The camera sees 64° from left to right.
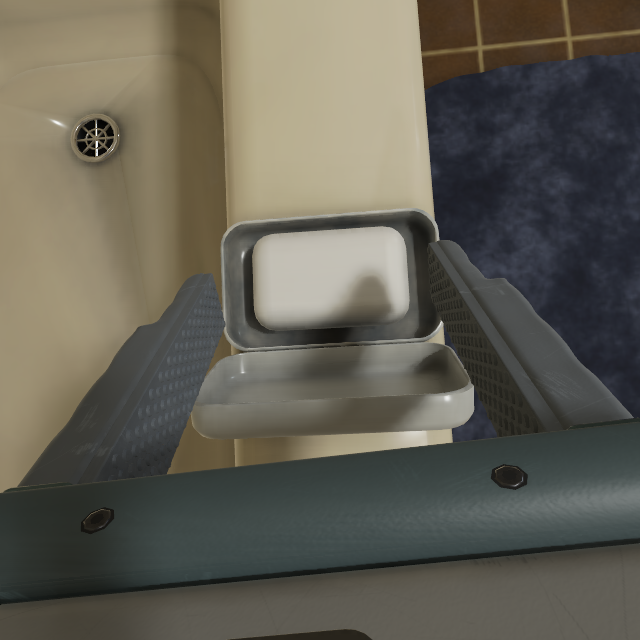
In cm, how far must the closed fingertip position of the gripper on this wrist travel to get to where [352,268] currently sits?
5.4

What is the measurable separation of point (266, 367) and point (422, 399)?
0.099 meters

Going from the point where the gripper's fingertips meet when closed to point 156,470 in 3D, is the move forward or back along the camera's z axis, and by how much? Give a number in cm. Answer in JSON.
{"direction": "back", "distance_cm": 8.1}

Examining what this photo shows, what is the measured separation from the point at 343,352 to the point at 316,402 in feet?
0.225

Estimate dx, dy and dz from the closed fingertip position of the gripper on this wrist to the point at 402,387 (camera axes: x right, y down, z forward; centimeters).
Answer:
(3.7, 4.6, 3.2)

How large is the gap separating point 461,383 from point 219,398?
110 mm

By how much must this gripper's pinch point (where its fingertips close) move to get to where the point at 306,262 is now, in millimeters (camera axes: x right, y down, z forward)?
(-8, -15, 53)

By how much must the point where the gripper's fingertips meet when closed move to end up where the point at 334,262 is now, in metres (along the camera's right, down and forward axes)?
(0.006, -0.015, 0.052)

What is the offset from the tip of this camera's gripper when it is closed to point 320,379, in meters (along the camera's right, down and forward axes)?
(-0.001, 0.044, 0.051)

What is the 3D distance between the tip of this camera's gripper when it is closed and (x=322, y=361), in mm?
65

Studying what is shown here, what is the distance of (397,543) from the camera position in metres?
0.063

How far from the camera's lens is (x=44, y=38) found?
684 mm

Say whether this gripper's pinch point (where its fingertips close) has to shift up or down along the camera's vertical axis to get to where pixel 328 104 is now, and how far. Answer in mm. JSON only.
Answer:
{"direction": "up", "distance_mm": 112}

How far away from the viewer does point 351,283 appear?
25.8 cm

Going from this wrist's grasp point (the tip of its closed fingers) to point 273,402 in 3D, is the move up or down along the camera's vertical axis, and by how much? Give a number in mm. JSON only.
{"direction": "down", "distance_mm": 46}

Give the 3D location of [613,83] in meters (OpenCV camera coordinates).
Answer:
(0.379, -0.306, 0.663)

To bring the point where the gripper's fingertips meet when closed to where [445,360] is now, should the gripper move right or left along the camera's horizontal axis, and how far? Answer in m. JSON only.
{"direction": "right", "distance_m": 0.060}

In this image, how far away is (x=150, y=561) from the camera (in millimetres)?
66

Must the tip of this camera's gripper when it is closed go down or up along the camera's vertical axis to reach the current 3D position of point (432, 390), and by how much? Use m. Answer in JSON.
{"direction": "down", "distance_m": 0.046}

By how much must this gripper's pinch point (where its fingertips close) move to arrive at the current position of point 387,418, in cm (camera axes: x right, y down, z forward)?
(2.4, 5.1, -1.3)
